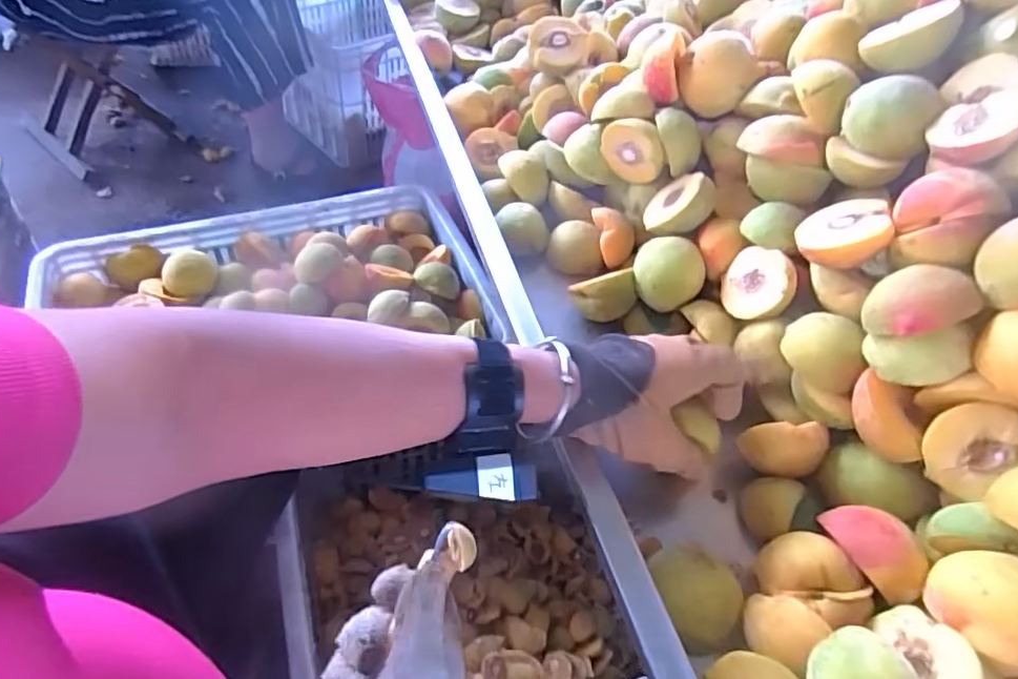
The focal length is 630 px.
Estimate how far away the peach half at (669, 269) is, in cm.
52.8
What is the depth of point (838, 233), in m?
0.429
